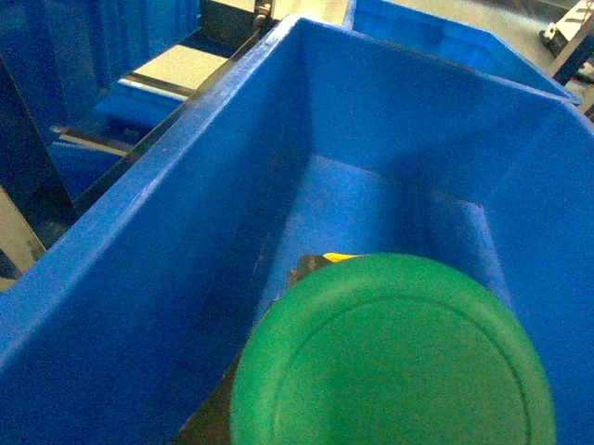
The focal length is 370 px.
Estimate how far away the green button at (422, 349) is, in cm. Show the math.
True span ~ 5.7 cm
Edges: (244, 349), (534, 349)
Span in pixels = 534 - 244 = 290 px
Distance = focal length * true span / span in pixels = 370 * 5.7 / 290 = 7.3 cm
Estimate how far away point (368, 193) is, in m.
0.495
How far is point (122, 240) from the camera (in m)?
0.148
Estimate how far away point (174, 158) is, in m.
0.184
